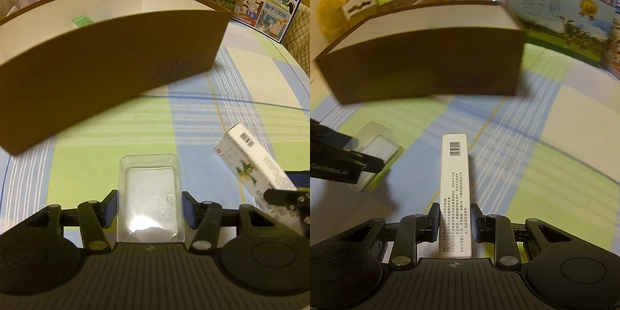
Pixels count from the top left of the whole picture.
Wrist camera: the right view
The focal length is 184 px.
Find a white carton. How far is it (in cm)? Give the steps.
Position in the image: (454, 190)
Edges: (440, 196), (470, 196)
Span in the image = 470 - 440 = 30 px
Physical span ≈ 2.3 cm
Distance = focal length × physical span / span in the image = 184 × 2.3 / 30 = 14.1 cm
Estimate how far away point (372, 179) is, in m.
0.217
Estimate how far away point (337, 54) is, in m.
0.204
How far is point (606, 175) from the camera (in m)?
0.193
